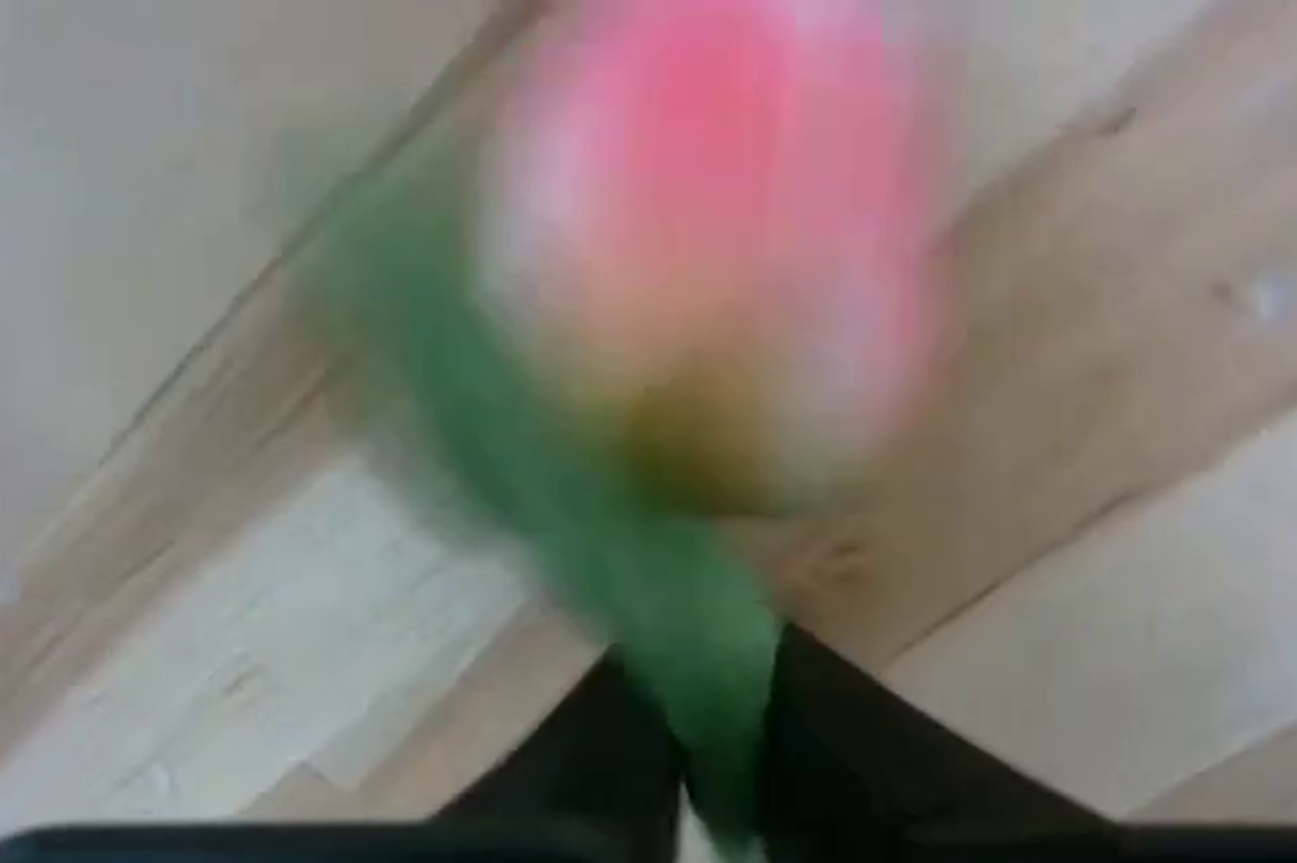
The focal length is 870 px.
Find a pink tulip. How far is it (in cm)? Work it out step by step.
Location: (716, 159)
Edges: (483, 255), (928, 255)
Size in the image = 928 - 483 = 445 px
Real size ≈ 4.2 cm
Distance from the camera = focal length * real size / size in the image = 870 * 4.2 / 445 = 8.2 cm
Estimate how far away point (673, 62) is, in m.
0.075
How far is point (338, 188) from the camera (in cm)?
7.9
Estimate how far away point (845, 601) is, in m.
0.101
